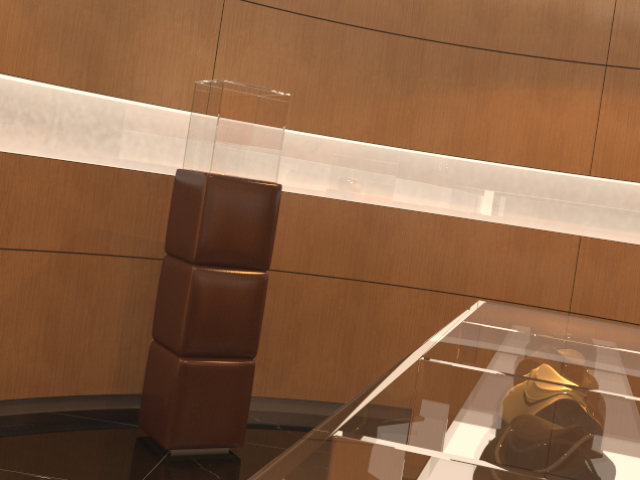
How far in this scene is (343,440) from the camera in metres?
1.08

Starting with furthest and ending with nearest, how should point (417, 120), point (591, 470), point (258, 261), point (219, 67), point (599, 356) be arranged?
point (417, 120) → point (219, 67) → point (258, 261) → point (599, 356) → point (591, 470)

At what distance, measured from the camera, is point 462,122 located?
5.94 meters

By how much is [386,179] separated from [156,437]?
222cm

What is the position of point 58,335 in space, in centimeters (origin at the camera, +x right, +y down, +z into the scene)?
(-148, 54, 525)

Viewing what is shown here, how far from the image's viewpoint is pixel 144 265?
216 inches

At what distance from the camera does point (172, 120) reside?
547 centimetres

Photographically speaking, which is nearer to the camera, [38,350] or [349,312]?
[38,350]

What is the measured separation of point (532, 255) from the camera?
592 centimetres

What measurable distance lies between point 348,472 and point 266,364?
4991 millimetres

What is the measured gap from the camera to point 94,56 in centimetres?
513

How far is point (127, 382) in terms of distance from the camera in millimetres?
5539

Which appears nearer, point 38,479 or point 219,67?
point 38,479

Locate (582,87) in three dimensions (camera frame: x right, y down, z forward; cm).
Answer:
(175, -102, 581)

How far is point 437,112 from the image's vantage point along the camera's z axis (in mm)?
5941

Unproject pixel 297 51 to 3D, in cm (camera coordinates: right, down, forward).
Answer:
(-14, -122, 575)

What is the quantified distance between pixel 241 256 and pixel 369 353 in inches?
60.9

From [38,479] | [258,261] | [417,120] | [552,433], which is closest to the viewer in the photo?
[552,433]

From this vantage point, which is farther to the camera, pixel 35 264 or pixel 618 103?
pixel 618 103

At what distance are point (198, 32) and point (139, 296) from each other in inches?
64.5

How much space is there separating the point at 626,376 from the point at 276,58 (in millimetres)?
4251

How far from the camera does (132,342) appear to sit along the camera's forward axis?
552cm

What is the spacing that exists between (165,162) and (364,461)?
4637mm
